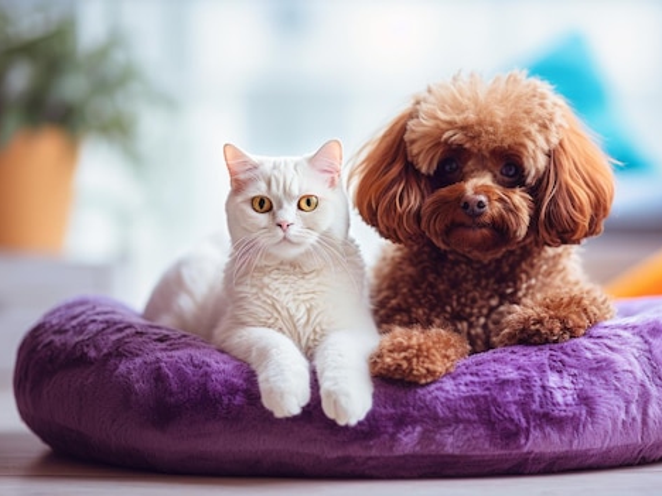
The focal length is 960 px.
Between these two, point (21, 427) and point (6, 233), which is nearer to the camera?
point (21, 427)

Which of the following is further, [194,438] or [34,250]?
[34,250]

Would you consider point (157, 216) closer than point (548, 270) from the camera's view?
No

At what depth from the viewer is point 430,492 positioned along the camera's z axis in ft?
4.26

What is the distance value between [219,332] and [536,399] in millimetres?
510

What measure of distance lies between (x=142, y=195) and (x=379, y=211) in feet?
7.80

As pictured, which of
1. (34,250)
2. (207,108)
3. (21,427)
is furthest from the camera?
(207,108)

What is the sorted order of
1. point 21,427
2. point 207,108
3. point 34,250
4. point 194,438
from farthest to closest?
point 207,108 → point 34,250 → point 21,427 → point 194,438

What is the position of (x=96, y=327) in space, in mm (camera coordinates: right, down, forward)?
(-389, 132, 1624)

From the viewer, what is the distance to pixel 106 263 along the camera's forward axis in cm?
308

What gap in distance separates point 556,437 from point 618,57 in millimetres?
2903

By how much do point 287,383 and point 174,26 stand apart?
279 cm

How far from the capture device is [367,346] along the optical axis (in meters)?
1.42

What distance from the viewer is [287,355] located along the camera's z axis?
4.41ft

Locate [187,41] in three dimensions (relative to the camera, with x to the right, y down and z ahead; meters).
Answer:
(-0.56, -0.81, 3.82)

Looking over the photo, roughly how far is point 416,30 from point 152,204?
49.5 inches

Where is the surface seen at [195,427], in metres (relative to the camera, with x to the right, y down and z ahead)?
(-0.19, 0.26, 1.40)

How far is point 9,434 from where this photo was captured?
1891 millimetres

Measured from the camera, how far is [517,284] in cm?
159

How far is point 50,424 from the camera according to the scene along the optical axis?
1585 mm

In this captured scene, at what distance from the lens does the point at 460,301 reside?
5.21 feet

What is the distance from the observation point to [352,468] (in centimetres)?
138

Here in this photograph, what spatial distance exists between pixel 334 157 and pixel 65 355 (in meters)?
0.55
